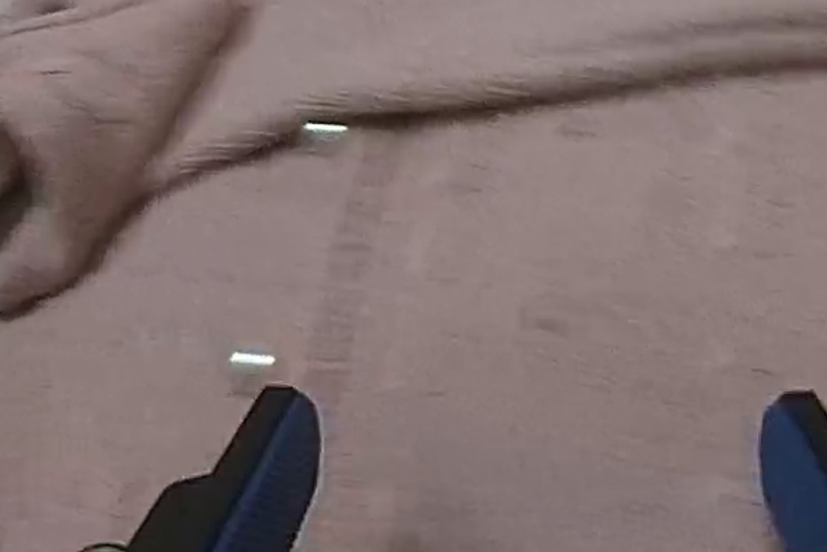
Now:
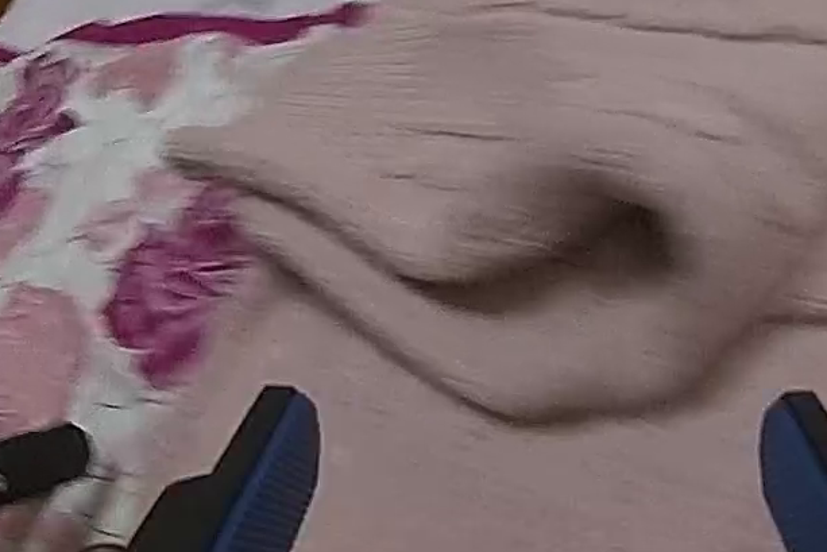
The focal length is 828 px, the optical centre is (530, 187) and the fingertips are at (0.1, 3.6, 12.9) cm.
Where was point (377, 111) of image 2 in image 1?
out of view
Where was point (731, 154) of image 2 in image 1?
[64, 79]
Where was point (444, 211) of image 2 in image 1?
out of view
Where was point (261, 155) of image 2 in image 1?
out of view
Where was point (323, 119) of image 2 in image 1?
out of view
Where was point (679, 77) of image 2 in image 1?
[69, 42]
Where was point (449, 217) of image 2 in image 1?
out of view
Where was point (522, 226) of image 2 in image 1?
out of view
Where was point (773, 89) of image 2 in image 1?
[116, 28]
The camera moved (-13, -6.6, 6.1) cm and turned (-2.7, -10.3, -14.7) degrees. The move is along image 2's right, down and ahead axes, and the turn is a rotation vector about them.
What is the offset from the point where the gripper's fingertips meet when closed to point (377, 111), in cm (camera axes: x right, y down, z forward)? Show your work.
In image 1: out of view, so can't triangulate
Depth ≈ 26.4 cm
Right of the camera = (x - centre x) · depth / focal length = (377 - 530) · 26.4 / 828 = -4.9 cm
Down from the camera = (y - centre y) · depth / focal length = (111 - 187) · 26.4 / 828 = -2.4 cm
Offset = (right, down, depth) - fingertips = (-4.9, -2.4, 26.4) - (0.1, 3.6, 12.9) = (-5.0, -6.0, 13.5) cm
If I closed now, would that point be between the fingertips? no
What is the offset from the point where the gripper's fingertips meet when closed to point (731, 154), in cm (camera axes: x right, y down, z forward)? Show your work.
In image 1: (64, 79)
Lens distortion: too large to triangulate
Depth ≈ 18.1 cm
Right of the camera = (x - centre x) · depth / focal length = (731 - 530) · 18.1 / 828 = 4.4 cm
Down from the camera = (y - centre y) · depth / focal length = (154 - 187) · 18.1 / 828 = -0.7 cm
Offset = (right, down, depth) - fingertips = (4.4, -0.7, 18.1) - (0.1, 3.6, 12.9) = (4.3, -4.3, 5.2) cm
If I closed now, would that point be between the fingertips? no
